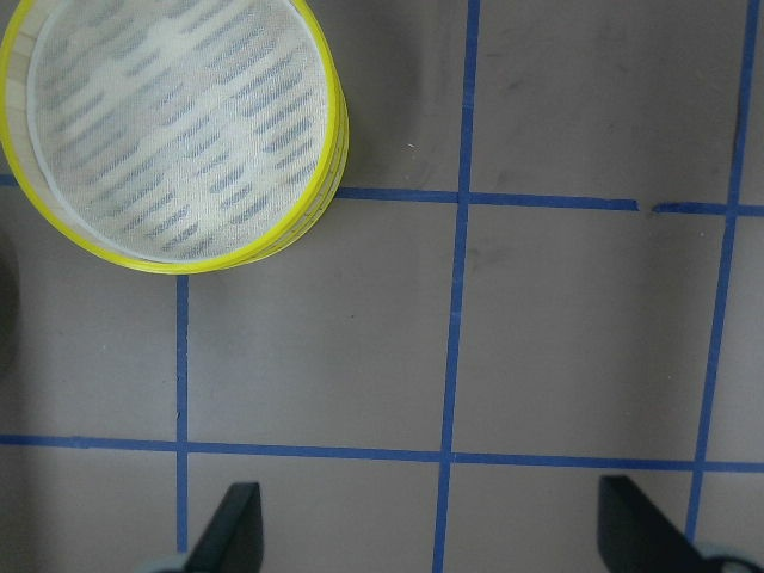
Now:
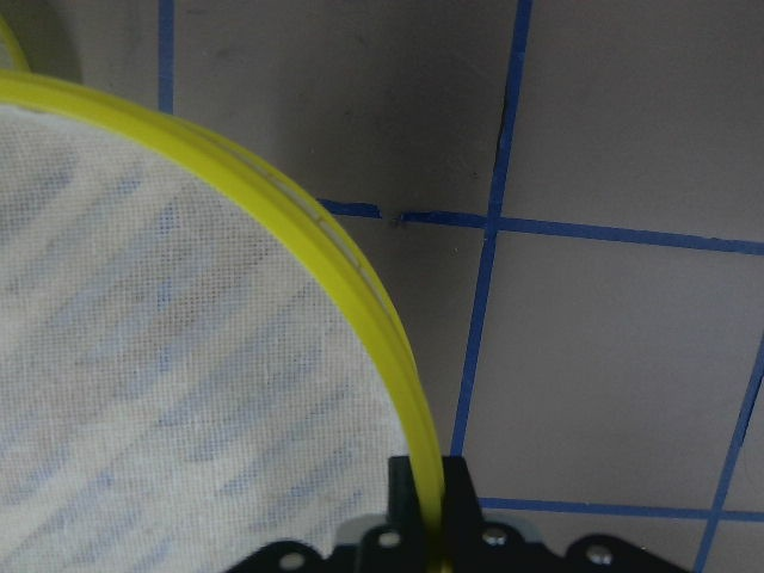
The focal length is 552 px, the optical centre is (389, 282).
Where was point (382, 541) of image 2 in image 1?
on the gripper
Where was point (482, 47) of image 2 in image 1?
[719, 67]
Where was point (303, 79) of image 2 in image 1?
[577, 102]
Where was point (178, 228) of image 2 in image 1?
out of view
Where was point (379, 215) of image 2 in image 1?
[637, 208]
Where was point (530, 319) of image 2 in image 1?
out of view
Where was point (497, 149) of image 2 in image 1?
[733, 148]
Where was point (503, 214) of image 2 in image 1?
[740, 202]
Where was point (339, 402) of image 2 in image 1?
out of view
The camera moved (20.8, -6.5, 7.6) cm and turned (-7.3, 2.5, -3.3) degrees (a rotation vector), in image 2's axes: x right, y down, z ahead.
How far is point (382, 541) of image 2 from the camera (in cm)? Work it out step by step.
In image 1: it moves with the camera, so can't triangulate
Estimated depth ≈ 11.1 cm
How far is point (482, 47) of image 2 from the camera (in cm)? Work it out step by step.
In image 1: (719, 67)
Lens distortion: small
With the camera's turn undone = (719, 67) rotated by (7.3, -2.5, 3.3) degrees = (719, 8)
Shift in x = 719 - 482 = 237 px
Pixels from centre = 719 - 389 = 330 px
Depth = (focal length * move right - pixels from centre * move ahead) / shift = (552 * 20.8 - 330 * 7.6) / 237 = (11481.6 - 2508) / 237 = 8973.6 / 237 = 37.9 cm
